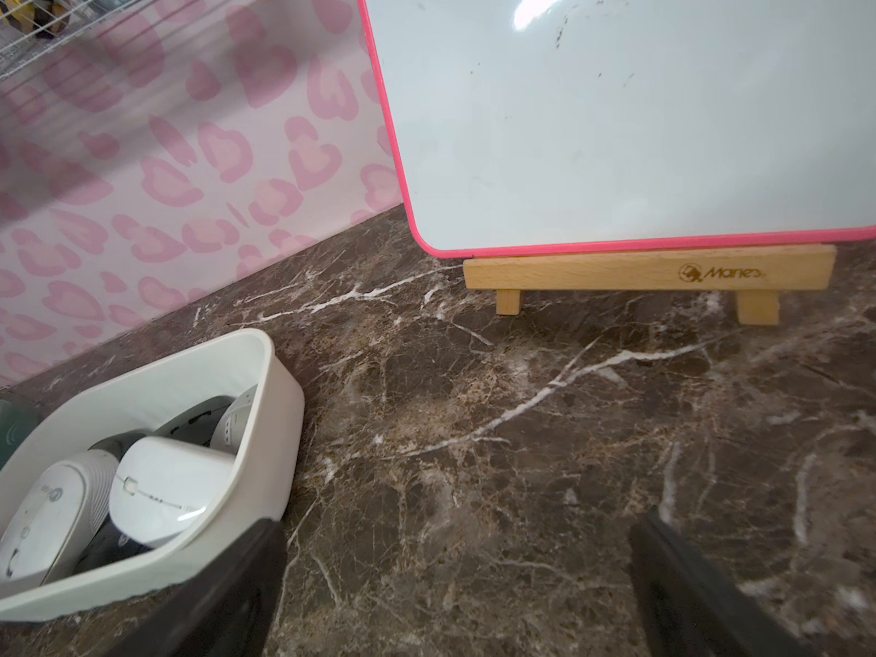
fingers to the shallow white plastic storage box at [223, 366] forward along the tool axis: 21.2 cm.
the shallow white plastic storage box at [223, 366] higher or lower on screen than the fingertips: Higher.
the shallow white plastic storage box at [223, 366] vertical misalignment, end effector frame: Down: 8.3 cm.
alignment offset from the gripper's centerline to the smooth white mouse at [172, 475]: Left: 18.9 cm / down: 10.4 cm.
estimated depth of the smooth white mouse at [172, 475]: 24.7 cm.
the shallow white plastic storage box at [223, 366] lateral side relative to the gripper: Left.
